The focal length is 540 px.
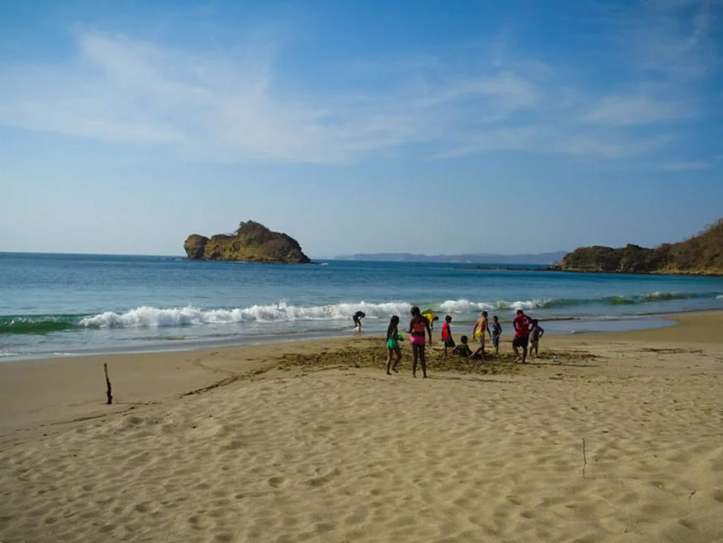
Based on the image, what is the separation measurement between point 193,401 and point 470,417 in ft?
16.3

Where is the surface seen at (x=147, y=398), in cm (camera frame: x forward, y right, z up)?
(1071, -419, -251)

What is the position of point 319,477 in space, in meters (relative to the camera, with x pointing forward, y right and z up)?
(5.89, -0.46, -2.28)

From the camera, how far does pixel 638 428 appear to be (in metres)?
7.09

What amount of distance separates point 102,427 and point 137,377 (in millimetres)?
4904

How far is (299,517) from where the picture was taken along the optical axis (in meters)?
4.92

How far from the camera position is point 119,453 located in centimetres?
698

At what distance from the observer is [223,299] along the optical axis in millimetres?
37209

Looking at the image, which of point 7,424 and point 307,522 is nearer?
point 307,522

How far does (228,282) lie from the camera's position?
57996 mm

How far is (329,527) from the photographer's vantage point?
4.69 m

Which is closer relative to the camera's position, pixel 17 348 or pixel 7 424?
pixel 7 424

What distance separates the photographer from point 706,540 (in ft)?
12.3

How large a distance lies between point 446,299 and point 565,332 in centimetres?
2169

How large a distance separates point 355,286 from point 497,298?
1687 cm

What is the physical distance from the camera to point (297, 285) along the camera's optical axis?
56.5 metres

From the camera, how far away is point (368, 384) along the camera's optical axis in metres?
11.1

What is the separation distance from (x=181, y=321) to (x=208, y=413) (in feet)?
59.1

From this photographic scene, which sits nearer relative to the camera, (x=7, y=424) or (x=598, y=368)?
(x=7, y=424)

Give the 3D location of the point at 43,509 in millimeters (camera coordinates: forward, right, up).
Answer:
(5352, -3119, -2347)

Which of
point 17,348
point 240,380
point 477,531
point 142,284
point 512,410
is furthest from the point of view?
point 142,284

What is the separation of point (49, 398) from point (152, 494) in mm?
6307

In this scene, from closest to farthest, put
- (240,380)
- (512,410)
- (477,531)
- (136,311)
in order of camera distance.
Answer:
(477,531)
(512,410)
(240,380)
(136,311)
